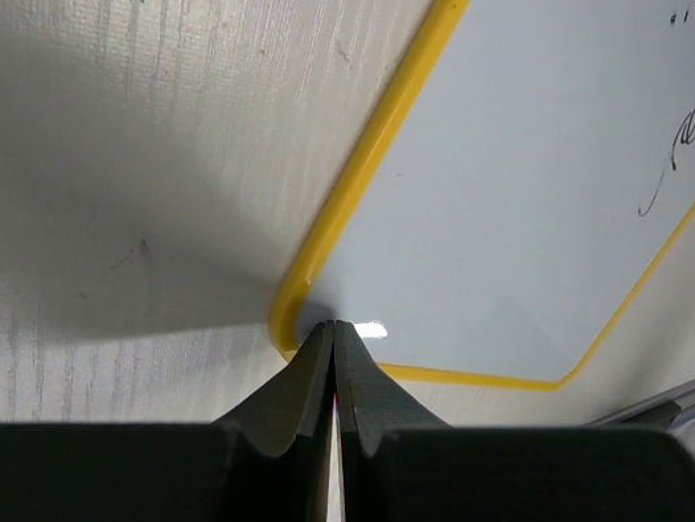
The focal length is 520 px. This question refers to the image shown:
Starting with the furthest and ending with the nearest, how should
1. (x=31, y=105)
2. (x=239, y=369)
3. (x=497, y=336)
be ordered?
(x=497, y=336) > (x=239, y=369) > (x=31, y=105)

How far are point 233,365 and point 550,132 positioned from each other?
121mm

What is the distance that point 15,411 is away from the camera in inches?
4.42

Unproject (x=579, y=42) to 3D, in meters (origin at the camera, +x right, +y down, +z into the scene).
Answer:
(0.068, -0.064, 0.154)

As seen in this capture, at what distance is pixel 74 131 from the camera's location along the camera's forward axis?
92mm

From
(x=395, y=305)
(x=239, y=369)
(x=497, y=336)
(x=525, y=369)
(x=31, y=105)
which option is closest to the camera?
(x=31, y=105)

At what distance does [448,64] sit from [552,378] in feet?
0.65

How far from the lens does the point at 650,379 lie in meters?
0.38

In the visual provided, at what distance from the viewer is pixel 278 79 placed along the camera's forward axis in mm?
109

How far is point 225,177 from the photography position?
113 millimetres

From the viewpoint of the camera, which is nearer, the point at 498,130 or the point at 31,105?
the point at 31,105

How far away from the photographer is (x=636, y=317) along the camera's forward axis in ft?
0.96

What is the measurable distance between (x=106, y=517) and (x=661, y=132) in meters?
0.23

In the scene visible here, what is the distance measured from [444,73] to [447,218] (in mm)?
44

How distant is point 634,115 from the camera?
0.620ft

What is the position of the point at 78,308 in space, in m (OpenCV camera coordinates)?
(-0.057, 0.010, 0.109)

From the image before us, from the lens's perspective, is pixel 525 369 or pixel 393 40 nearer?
pixel 393 40

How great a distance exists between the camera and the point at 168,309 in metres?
0.12

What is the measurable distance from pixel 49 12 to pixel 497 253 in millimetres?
147

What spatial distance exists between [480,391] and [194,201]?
0.17m

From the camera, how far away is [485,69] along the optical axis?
139mm

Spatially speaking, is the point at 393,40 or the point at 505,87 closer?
the point at 393,40

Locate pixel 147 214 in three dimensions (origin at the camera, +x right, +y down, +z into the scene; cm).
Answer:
(-4.2, -1.0, 10.7)
